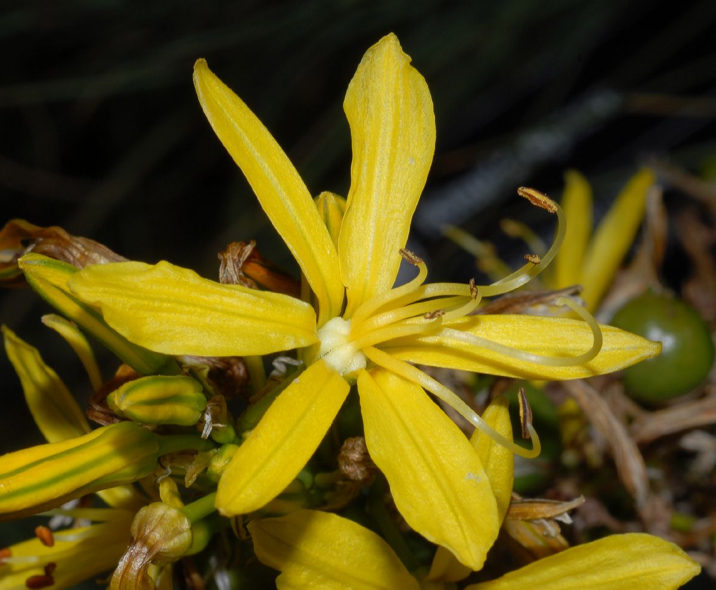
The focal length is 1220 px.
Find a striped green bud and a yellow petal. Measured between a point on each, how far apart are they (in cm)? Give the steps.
Striped green bud: at (85, 315), depth ≈ 10.2 cm
Yellow petal: at (383, 167), depth ≈ 11.1 cm
Gap in the image plane ≈ 2.8 cm
Depth gap = 11.1 - 10.2 = 0.9 cm
Distance = √(gap in the image plane² + depth gap²) = √(2.8² + 0.9²) = 2.9 cm
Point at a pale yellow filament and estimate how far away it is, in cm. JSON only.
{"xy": [450, 400], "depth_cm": 10.4}
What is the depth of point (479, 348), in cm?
10.8
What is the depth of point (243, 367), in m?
0.112
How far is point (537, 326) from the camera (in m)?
0.109
